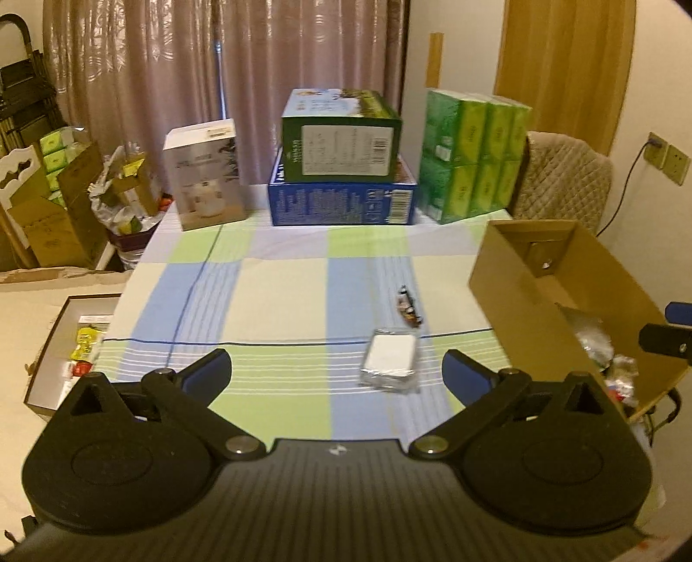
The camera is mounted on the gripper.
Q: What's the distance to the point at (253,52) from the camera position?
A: ~1.180 m
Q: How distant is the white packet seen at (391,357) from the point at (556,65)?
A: ~0.830 m
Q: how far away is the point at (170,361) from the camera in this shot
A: ~0.388 m
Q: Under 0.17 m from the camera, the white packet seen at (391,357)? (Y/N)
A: N
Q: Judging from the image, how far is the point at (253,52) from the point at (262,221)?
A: ~1.077 m
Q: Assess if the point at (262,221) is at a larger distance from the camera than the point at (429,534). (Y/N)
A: Y
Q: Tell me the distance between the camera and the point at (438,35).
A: ~0.811 m
